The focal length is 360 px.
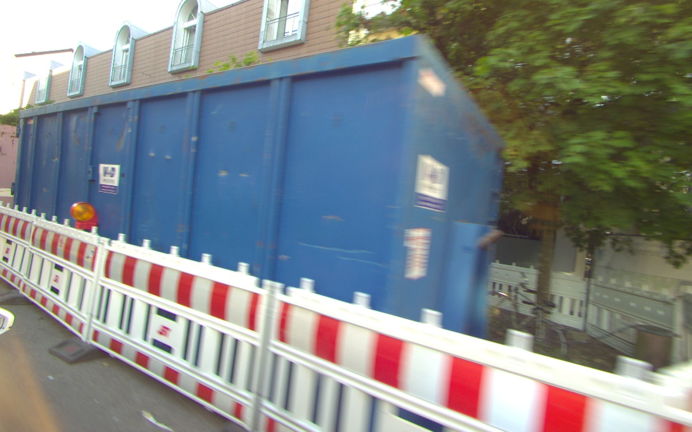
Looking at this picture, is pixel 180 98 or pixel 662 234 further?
pixel 662 234

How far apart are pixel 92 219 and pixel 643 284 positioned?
7703 mm

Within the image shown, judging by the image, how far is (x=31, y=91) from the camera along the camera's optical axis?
33510 millimetres

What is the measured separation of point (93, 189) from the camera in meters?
4.04

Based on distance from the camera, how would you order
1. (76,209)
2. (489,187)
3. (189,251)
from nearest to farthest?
(189,251)
(489,187)
(76,209)

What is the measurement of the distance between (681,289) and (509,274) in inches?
137

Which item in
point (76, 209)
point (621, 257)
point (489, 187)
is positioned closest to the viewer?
point (489, 187)

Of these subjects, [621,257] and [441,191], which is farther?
[621,257]

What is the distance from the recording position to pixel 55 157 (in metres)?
4.67

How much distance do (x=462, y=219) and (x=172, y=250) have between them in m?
2.50

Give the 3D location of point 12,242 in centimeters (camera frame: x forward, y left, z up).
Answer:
(510, 481, -23)

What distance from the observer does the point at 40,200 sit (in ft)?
16.5

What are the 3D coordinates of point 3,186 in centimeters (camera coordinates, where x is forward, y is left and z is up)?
(700, 677, 75)

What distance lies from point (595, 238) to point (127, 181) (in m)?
6.81

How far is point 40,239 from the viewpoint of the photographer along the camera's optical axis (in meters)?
4.41

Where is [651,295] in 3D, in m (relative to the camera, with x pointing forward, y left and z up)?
(4.89, -4.18, -0.92)

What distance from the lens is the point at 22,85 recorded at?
34.9 metres

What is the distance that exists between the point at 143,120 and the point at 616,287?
696 centimetres

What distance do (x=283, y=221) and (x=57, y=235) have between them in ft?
11.4

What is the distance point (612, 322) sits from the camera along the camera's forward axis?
5.78 m

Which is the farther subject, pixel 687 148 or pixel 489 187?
pixel 687 148

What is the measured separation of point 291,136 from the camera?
92.7 inches

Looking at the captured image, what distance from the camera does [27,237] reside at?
15.9ft
